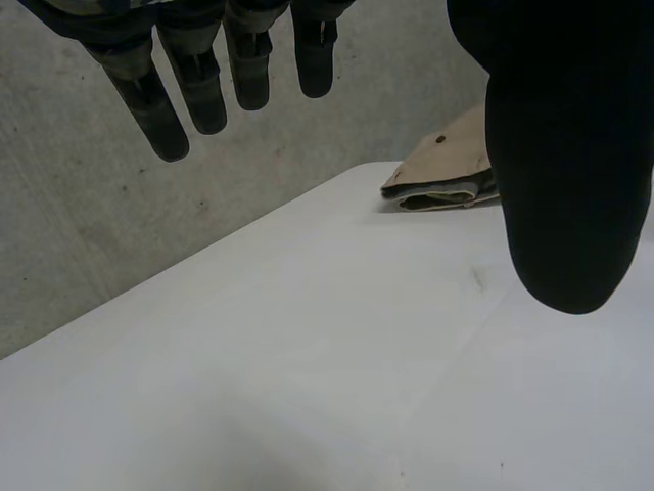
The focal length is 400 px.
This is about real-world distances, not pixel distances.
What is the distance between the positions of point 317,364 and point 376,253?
20.7cm

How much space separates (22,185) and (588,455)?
685 mm

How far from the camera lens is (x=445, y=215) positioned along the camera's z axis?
57.6cm

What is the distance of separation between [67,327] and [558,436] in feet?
2.07

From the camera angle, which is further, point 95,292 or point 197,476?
point 95,292

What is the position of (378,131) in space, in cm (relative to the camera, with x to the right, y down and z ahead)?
(13.3, -30.9, 105.4)

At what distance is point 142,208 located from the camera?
0.66 meters

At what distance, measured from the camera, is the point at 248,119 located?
30.70 inches

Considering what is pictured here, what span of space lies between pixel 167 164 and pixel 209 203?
0.10 m

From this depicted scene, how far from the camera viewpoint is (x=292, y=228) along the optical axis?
706 mm

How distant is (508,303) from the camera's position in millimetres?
367

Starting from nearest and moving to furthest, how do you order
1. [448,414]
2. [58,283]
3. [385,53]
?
[448,414] → [58,283] → [385,53]

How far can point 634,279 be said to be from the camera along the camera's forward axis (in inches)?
13.81

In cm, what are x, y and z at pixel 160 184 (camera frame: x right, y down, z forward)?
(-28.4, -10.9, 68.0)

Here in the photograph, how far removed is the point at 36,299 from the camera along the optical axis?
575mm

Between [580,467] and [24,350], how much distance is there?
2.183 feet

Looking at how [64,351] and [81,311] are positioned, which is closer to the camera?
[64,351]

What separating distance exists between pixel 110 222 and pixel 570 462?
652 mm

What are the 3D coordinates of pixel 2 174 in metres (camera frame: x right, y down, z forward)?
(-0.435, -0.100, 0.531)

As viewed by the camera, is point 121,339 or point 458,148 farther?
point 458,148

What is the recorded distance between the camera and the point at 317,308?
446 millimetres

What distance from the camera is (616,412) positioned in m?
0.25

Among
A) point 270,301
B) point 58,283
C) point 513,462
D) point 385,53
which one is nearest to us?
point 513,462
